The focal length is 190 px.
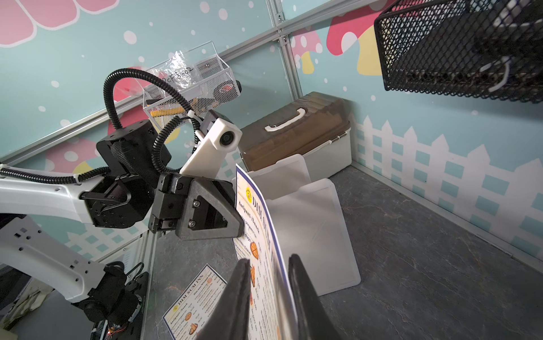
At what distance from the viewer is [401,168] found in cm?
50.9

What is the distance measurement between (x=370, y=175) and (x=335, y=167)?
0.105 metres

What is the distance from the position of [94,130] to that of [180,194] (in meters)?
0.580

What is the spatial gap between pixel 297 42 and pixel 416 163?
50.7cm

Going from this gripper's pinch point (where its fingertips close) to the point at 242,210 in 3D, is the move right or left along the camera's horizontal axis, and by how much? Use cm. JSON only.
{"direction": "left", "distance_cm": 2.4}

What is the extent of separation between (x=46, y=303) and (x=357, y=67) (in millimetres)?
1210

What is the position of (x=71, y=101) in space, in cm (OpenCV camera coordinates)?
(-55.2, -16.7, 53.6)

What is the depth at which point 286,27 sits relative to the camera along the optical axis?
635mm

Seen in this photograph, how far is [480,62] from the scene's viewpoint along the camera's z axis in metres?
0.158

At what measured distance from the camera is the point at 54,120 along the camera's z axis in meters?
0.536

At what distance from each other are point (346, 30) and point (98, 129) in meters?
0.752

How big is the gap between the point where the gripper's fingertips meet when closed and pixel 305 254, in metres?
0.290

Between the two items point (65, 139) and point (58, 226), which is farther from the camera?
point (58, 226)

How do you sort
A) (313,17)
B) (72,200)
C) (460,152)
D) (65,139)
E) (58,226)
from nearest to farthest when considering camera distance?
(72,200), (460,152), (313,17), (65,139), (58,226)

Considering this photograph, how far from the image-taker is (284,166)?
0.401 metres

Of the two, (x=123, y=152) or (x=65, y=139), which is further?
(x=65, y=139)

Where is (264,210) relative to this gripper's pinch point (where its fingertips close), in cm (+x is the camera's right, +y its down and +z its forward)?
(-0.2, -2.2, 3.2)

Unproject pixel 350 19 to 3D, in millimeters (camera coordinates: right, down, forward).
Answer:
(197, -319, 447)

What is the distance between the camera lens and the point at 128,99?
1.843ft

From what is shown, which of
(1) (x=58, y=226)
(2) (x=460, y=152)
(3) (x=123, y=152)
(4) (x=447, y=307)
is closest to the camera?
(3) (x=123, y=152)

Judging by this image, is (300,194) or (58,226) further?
(58,226)

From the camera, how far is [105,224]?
9.56 inches

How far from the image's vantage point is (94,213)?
237mm

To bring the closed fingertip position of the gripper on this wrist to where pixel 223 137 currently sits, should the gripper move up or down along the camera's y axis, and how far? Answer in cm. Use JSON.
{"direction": "up", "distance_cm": 8.0}

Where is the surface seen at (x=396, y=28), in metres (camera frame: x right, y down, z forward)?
(0.135, -0.132, 0.197)

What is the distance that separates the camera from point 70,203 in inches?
9.58

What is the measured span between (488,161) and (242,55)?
26.69 inches
